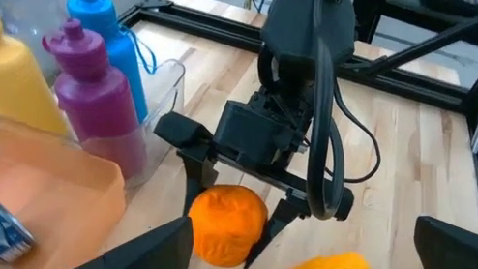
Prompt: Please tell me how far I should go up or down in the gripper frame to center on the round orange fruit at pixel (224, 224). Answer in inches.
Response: Down: 3 inches.

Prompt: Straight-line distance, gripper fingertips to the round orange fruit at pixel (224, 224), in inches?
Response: ~6 inches.

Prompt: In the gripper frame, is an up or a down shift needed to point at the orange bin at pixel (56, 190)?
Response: Down.

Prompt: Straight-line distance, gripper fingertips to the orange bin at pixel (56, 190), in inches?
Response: ~16 inches.

